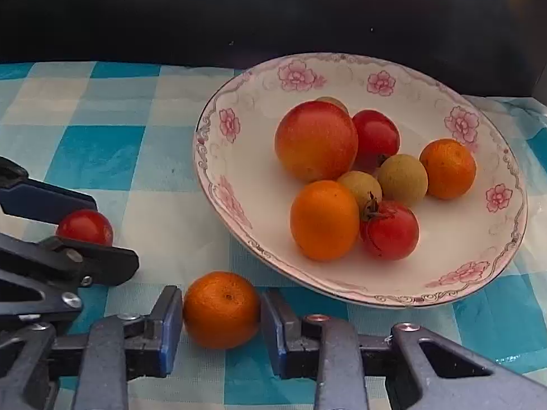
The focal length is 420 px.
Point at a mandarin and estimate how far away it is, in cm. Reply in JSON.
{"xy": [222, 309], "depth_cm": 13.5}
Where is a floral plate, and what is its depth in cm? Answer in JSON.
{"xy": [489, 254], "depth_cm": 16.3}
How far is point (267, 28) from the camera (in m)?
0.283
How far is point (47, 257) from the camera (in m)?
0.134
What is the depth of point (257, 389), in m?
0.159
